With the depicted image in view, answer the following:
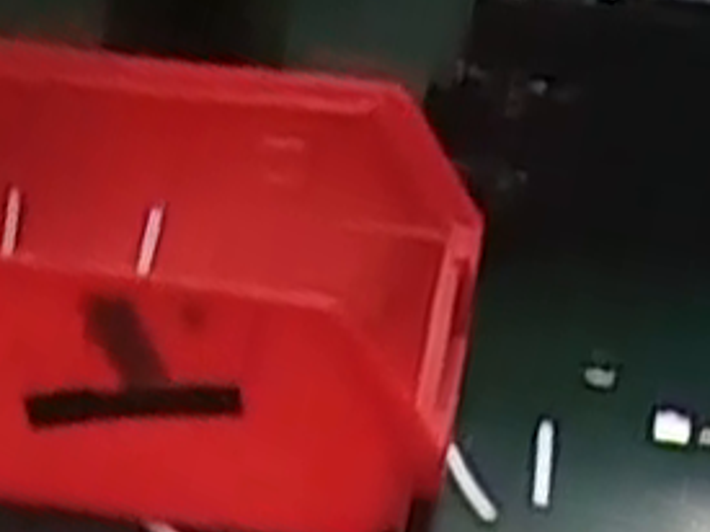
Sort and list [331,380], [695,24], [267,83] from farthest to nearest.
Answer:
1. [695,24]
2. [267,83]
3. [331,380]

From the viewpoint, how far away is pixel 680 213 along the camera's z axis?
55.6cm

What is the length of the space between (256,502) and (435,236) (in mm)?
100

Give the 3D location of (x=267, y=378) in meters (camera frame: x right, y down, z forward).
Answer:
(-0.019, 0.024, 0.417)

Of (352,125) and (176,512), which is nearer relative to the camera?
(176,512)

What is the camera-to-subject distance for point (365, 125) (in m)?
0.494

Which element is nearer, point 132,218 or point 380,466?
point 380,466

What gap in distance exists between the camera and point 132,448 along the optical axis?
43.4 centimetres

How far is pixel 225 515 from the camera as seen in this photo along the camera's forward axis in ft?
1.446

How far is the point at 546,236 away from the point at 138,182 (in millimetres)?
134

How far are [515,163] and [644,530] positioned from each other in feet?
0.382

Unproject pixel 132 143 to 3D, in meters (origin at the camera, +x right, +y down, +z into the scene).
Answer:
(-0.058, -0.032, 0.502)

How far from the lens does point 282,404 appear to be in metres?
0.421

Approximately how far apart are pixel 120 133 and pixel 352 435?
0.399 ft

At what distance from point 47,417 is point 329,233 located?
108 mm

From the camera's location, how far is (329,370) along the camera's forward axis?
412 millimetres

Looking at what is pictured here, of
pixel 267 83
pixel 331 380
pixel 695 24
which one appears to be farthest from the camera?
pixel 695 24

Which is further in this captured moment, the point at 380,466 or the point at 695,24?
the point at 695,24

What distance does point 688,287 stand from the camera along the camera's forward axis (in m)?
0.559

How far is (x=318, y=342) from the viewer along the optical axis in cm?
40.7

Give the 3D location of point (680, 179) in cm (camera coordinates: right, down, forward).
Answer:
(9.0, -2.4, 55.1)

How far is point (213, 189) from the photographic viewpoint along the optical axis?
0.509 metres

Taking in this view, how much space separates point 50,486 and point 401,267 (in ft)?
0.389
